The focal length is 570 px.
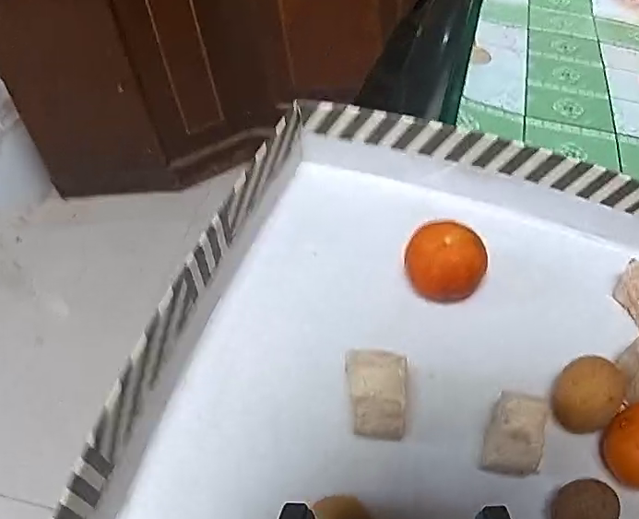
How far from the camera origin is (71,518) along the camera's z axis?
146 mm

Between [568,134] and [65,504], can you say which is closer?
[65,504]

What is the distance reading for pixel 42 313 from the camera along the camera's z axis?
1.327 meters

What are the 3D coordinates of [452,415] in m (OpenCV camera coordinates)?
(0.048, 0.055, 0.195)

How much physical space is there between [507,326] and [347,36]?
3.973 feet

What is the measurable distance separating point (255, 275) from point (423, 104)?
0.166 m

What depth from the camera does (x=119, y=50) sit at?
1221mm

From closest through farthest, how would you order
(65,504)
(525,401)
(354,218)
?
(65,504) < (525,401) < (354,218)

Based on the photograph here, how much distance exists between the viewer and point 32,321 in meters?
1.314

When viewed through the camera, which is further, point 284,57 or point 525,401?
point 284,57

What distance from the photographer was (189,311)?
8.09 inches

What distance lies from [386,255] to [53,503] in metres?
1.043

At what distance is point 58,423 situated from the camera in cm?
110.5

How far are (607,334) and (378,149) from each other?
133 millimetres

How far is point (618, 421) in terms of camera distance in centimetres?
16.9

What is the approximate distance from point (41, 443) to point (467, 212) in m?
1.126

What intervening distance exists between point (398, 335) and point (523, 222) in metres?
0.089

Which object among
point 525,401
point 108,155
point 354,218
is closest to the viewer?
point 525,401

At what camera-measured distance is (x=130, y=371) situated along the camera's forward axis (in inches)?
6.80

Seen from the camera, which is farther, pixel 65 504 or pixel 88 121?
pixel 88 121

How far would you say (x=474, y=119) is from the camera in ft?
1.077

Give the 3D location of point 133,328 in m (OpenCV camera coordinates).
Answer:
(-0.428, 0.142, 1.251)

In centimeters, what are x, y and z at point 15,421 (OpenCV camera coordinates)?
(-70.1, 32.3, 112.1)
